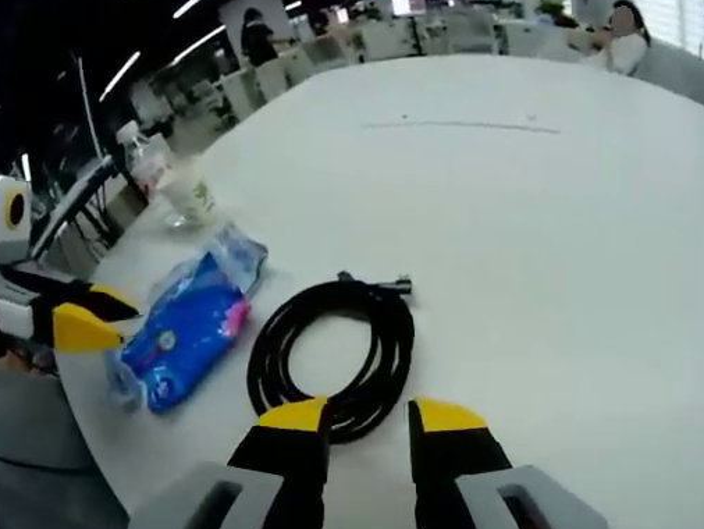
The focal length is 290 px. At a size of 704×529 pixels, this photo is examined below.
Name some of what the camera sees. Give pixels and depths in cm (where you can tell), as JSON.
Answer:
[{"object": "cable", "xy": [336, 351]}, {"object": "packet", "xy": [192, 315], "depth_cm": 22.2}]

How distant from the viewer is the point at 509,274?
19.1 centimetres

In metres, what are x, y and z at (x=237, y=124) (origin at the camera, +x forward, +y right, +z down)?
(3.655, -1.655, -1.988)

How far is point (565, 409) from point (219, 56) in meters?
5.44

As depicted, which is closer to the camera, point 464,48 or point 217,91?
point 464,48

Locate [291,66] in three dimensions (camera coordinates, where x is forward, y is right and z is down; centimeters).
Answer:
(276.2, -70.9, -225.2)

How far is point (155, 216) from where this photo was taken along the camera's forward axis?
1.530 feet

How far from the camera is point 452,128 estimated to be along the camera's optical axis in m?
0.36

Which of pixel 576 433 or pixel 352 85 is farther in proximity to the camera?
pixel 352 85

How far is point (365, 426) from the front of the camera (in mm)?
143

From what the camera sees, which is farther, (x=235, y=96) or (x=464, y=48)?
(x=235, y=96)

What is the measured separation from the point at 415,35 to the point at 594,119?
3.31 meters

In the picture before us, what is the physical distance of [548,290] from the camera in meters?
0.17

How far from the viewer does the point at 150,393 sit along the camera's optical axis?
0.18 m

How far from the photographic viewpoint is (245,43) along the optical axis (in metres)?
2.41

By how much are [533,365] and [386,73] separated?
2.630ft

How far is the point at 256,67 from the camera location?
2.69 metres

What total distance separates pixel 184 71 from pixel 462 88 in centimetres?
513.2
